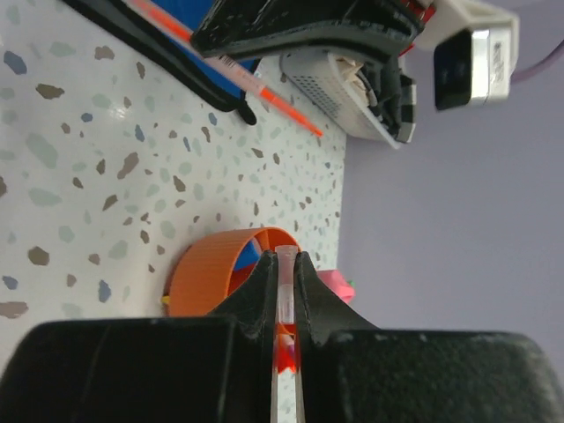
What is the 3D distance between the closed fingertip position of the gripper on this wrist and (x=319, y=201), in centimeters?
49.4

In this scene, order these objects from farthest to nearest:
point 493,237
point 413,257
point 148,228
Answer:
1. point 413,257
2. point 493,237
3. point 148,228

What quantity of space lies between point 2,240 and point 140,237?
108 mm

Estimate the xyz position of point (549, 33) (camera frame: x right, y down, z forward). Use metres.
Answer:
(0.460, -0.324, 0.606)

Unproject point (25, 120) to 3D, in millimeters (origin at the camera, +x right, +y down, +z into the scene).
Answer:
(-193, -71, 251)

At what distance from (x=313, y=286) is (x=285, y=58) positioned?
1.615ft

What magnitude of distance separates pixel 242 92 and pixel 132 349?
44.1 centimetres

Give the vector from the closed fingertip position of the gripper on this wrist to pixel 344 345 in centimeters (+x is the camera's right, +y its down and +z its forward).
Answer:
(0.7, -0.5, -11.6)

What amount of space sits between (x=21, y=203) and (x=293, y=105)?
40.9 cm

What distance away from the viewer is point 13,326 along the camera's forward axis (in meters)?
0.244

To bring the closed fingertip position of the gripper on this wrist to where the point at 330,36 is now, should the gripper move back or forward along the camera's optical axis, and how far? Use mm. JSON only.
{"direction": "forward", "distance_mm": 54}

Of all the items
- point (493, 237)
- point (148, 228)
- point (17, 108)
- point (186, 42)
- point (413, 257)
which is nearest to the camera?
point (186, 42)

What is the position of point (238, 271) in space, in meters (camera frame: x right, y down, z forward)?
(-0.051, 0.055, 0.349)

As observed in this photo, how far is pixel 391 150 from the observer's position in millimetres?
719

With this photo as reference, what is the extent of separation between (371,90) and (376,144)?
0.234 metres

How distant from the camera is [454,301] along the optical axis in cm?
59.8

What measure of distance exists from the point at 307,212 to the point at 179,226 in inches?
10.92

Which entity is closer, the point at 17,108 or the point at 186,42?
the point at 186,42

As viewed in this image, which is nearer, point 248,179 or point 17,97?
point 17,97

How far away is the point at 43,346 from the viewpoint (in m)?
0.033

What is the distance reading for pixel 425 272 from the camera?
635mm

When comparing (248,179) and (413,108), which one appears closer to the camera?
(248,179)

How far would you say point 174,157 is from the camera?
0.365 m

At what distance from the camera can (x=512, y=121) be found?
607mm

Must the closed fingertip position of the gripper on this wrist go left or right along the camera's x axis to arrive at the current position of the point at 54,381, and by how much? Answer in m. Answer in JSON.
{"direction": "left", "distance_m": 0.020}

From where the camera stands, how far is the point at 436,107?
0.742 feet

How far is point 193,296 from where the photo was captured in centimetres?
31.5
